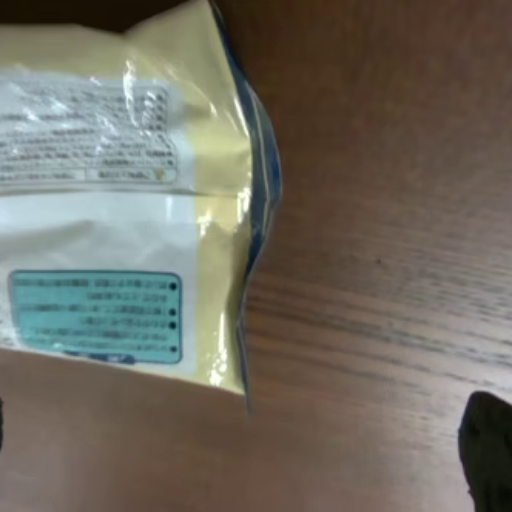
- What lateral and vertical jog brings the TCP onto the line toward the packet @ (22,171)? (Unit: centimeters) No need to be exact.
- 7 centimeters left, 2 centimeters up
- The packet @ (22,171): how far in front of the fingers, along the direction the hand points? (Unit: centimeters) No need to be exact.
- 8 centimeters
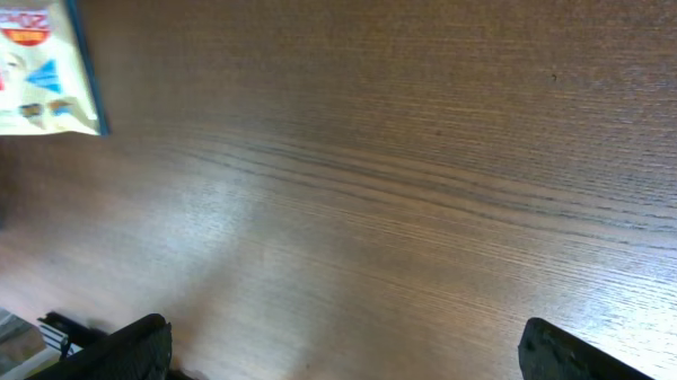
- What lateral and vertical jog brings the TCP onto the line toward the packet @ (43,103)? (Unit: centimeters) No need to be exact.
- 31 centimeters left, 1 centimeter up
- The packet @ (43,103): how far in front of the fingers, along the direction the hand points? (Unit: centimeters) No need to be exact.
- 30 centimeters
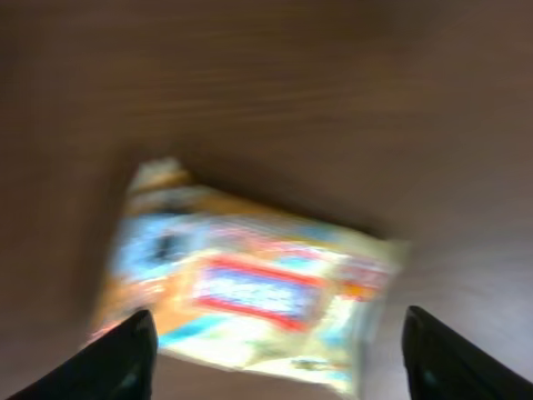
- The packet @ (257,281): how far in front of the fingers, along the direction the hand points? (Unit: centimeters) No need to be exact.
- 13 centimeters
